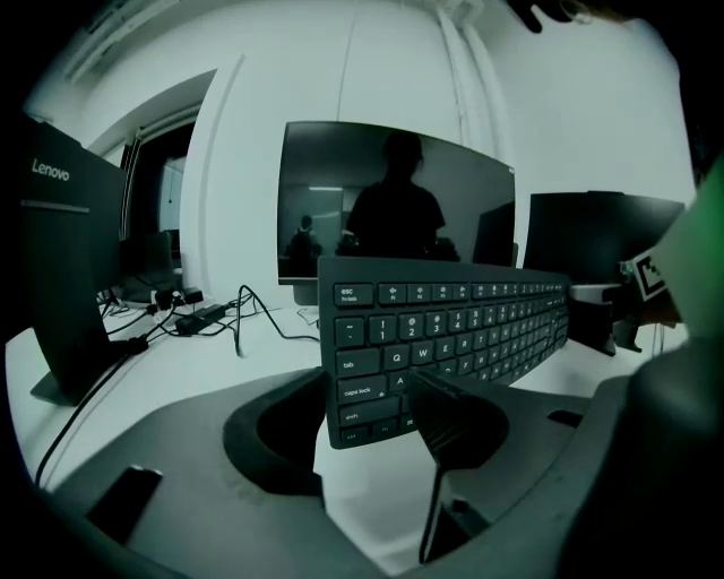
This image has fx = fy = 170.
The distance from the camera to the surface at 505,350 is 11.3cm.
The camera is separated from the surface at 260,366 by 23.1cm.
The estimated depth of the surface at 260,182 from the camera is 45.2cm.
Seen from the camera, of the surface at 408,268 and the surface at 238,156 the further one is the surface at 238,156.
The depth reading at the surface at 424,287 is 9.7cm.
